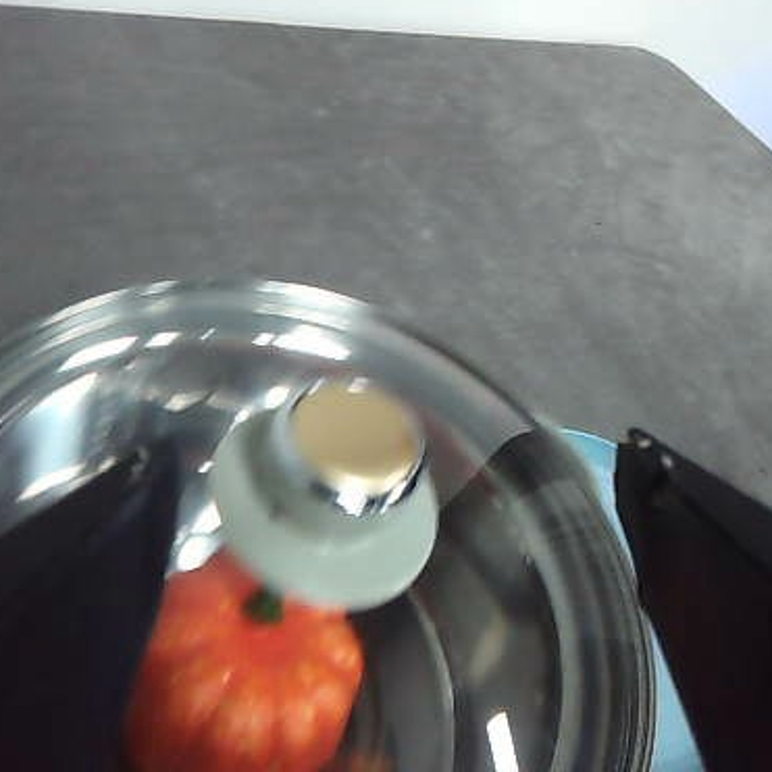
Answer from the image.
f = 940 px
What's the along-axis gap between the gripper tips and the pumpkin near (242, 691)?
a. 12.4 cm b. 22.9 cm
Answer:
a
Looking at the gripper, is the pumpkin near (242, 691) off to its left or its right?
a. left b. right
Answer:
a
